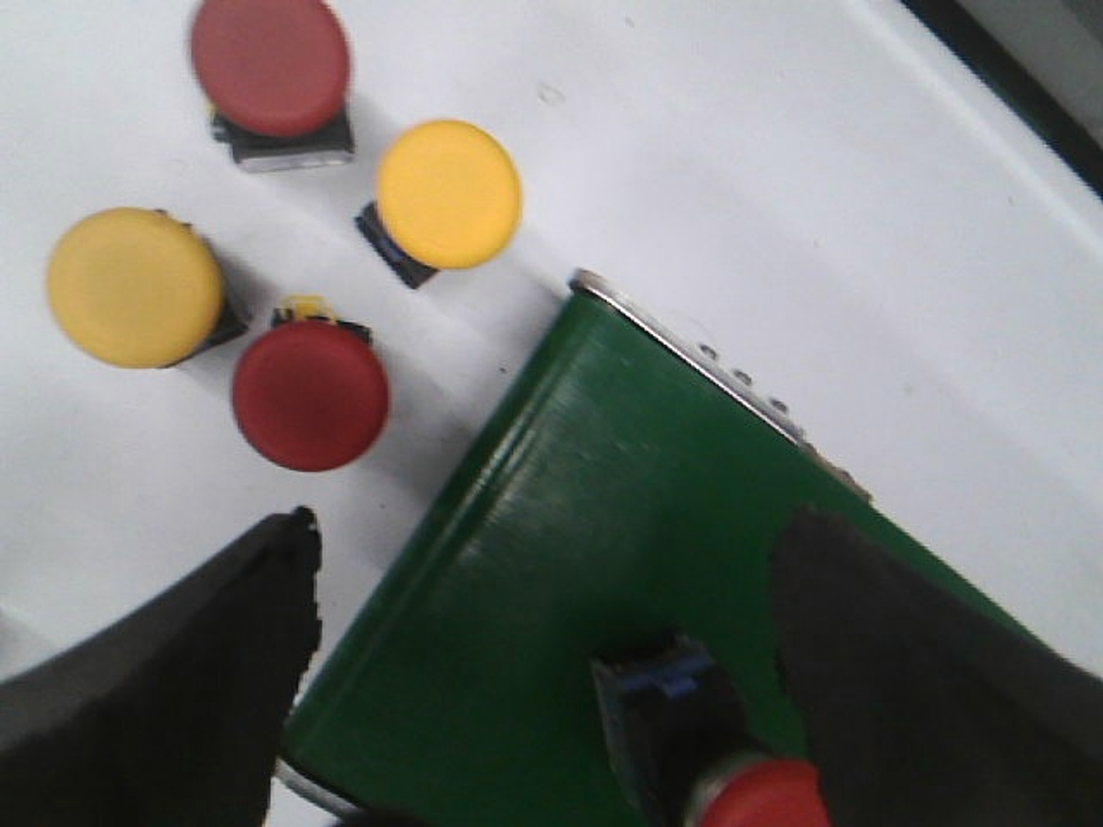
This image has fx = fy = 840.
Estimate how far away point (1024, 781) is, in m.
0.065
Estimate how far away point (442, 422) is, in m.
0.296
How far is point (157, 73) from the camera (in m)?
0.270
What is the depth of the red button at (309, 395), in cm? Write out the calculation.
True size ~ 3.7 cm
Endpoints: (233, 395), (388, 395)
Size in the image = 388 - 233 = 155 px
Distance from the camera = focal length * true size / size in the image = 840 * 3.7 / 155 = 20.1 cm
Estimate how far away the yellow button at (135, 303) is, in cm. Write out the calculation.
True size ~ 3.7 cm
Endpoints: (135, 209), (135, 366)
Size in the image = 366 - 209 = 157 px
Distance from the camera = focal length * true size / size in the image = 840 * 3.7 / 157 = 19.8 cm
